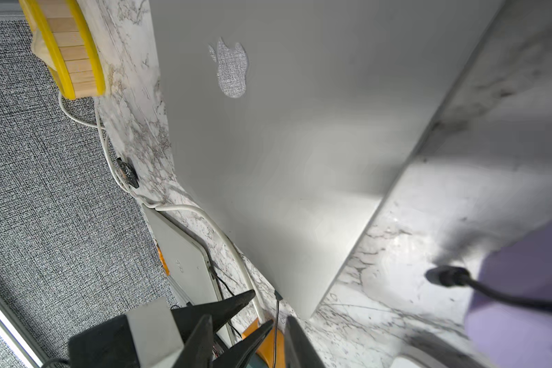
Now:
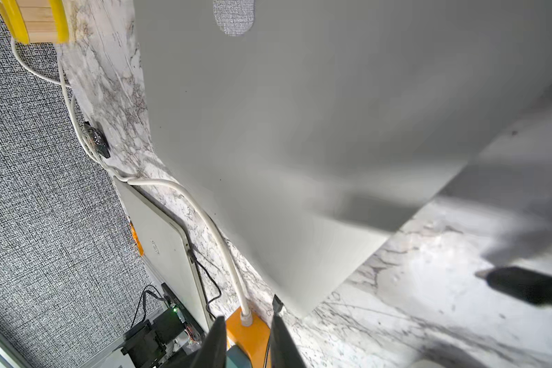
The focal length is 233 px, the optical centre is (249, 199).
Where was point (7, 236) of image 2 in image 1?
[52, 262]
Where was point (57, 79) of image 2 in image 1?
[94, 123]
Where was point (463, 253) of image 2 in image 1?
[415, 250]
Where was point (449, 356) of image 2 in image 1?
[425, 341]
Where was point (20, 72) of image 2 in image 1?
[65, 121]
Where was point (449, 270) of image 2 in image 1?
[409, 265]
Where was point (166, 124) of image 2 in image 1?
[187, 159]
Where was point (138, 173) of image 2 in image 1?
[164, 199]
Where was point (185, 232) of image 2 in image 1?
[206, 251]
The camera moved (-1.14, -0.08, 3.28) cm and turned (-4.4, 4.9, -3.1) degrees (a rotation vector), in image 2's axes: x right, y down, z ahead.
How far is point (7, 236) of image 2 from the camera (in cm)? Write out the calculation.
In image 1: (52, 262)
Lens distortion: small
With the camera's turn undone = (52, 262) rotated by (4.4, -4.9, 3.1) degrees = (16, 236)
Parallax in x = 16 - 7 = 9 px, too small to triangulate
Depth by eye ≈ 56.5 cm
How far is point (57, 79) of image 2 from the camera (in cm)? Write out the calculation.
In image 1: (94, 123)
Lens distortion: small, but non-square pixels can throw off triangulation
Depth by eye ≈ 55.7 cm
